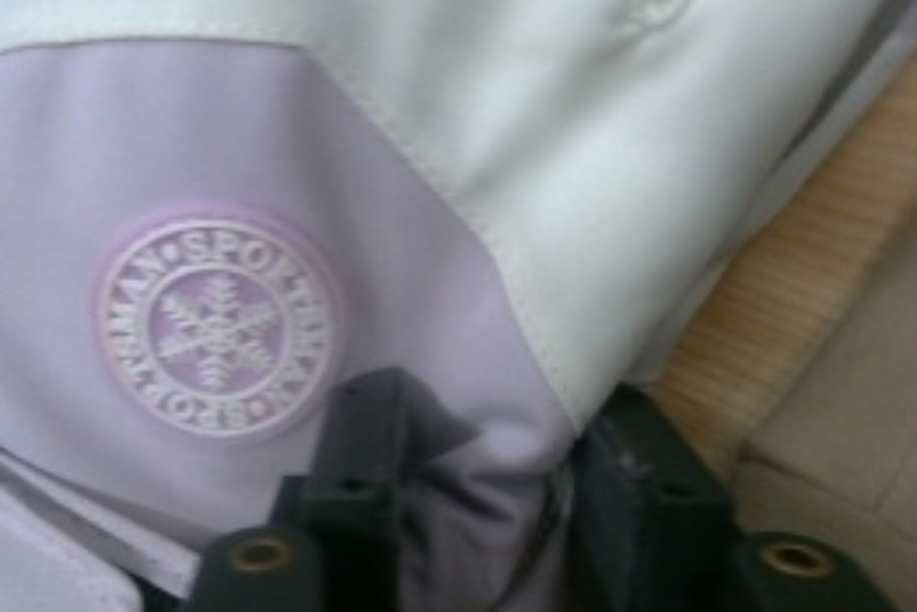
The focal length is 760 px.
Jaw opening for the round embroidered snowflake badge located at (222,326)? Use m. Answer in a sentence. Edge to edge, the round embroidered snowflake badge located at (222,326) spans 0.029 meters.
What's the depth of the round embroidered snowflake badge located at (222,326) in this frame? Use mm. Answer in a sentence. From where the picture was taken, the round embroidered snowflake badge located at (222,326) is about 93 millimeters away.
